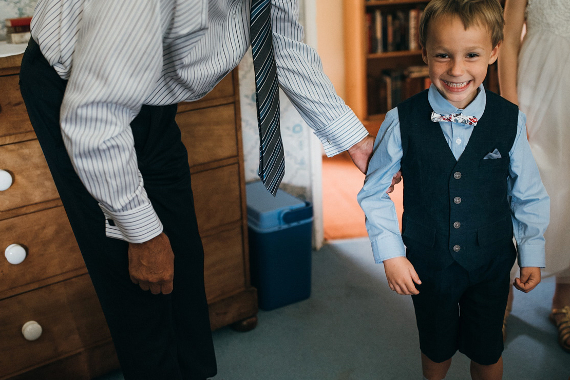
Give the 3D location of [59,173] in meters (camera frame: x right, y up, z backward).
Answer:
(-0.44, 0.03, -0.95)

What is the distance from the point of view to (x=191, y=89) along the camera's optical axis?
100 cm

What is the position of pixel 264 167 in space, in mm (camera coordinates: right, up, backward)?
(-48, 53, -1164)

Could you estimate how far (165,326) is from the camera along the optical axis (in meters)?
1.10

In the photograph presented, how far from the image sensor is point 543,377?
1.48 meters

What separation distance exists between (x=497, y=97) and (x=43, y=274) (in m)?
1.27

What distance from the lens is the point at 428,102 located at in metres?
1.08

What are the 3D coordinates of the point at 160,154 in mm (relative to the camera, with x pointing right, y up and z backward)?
(-262, 76, -1028)

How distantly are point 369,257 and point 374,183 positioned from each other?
1.24 meters

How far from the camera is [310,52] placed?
121 cm

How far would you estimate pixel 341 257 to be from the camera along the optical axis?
2.33 meters

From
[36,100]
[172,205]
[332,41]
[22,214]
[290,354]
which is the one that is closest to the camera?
[36,100]

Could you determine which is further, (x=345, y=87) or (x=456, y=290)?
(x=345, y=87)

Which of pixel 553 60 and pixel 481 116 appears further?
pixel 553 60

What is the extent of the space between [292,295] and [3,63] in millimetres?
1277

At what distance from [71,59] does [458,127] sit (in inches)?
30.8

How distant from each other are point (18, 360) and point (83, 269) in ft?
1.00

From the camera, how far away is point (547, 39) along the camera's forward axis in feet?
5.05

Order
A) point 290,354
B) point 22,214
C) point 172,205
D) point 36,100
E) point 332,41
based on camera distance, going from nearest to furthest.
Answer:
point 36,100
point 172,205
point 22,214
point 290,354
point 332,41

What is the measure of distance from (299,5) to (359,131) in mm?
1170

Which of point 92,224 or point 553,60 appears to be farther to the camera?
point 553,60

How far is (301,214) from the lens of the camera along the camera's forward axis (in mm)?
1877

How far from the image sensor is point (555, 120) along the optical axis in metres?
1.56
